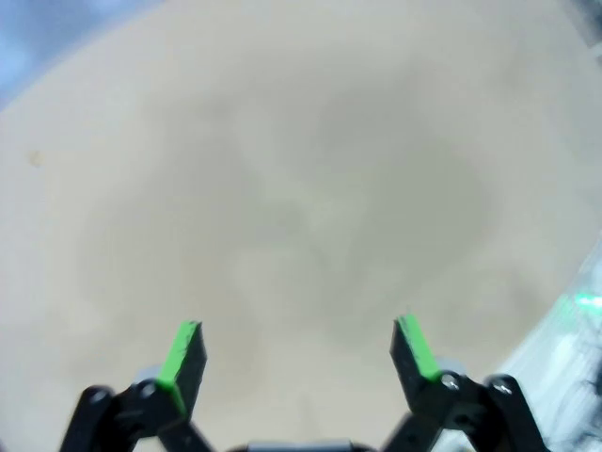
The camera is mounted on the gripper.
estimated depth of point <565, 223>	39 cm
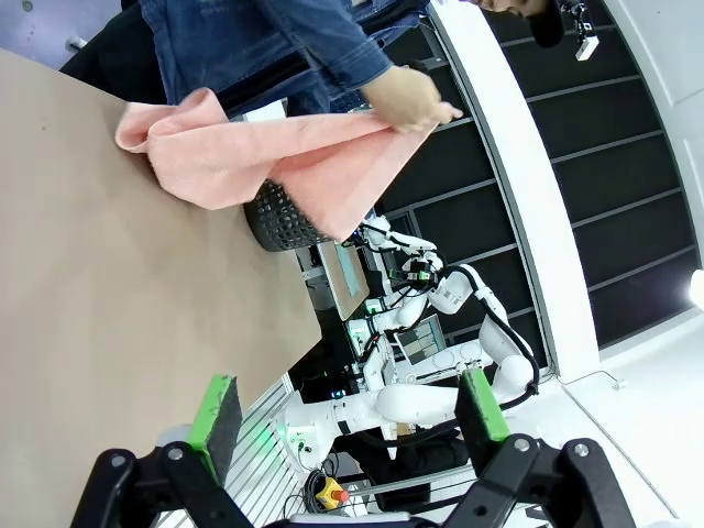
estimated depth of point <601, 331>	403 cm
